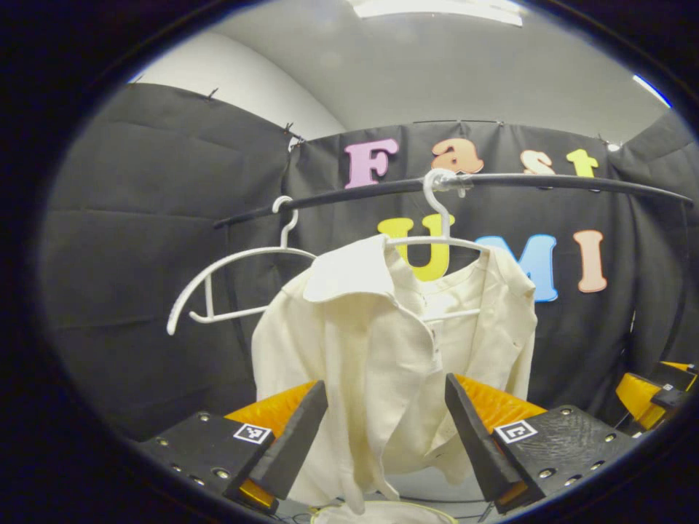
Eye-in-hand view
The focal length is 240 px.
the dark curved rail at (545,180) depth = 20.1 centimeters
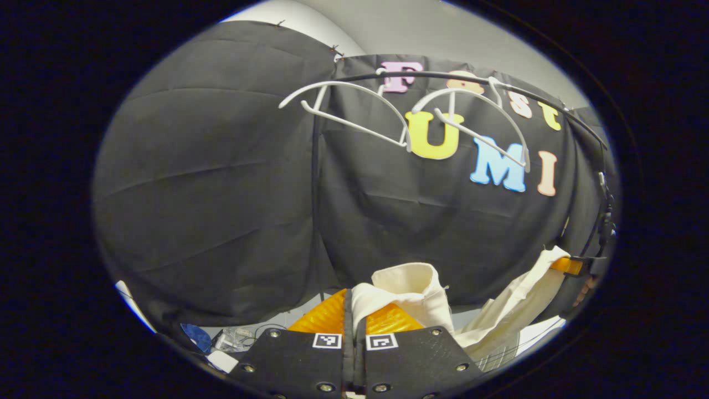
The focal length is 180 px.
point (251,255) depth = 80.3 centimeters
